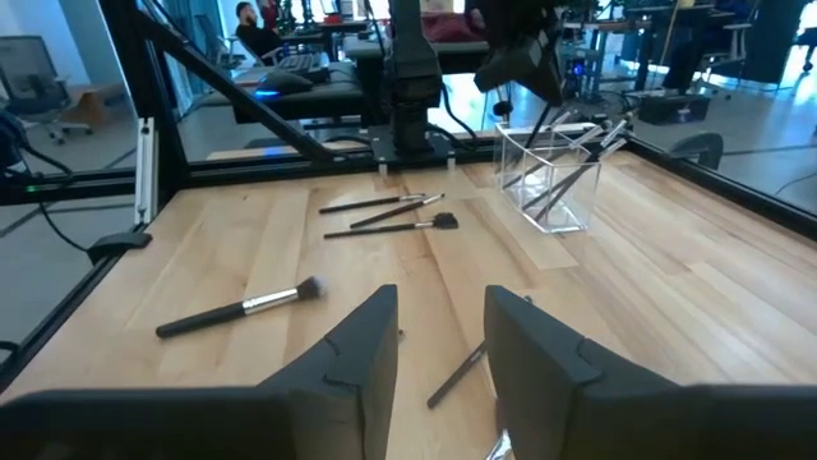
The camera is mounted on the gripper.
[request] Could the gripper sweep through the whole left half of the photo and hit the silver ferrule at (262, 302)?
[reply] Yes
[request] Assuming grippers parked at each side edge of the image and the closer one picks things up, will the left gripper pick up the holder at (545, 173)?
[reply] No
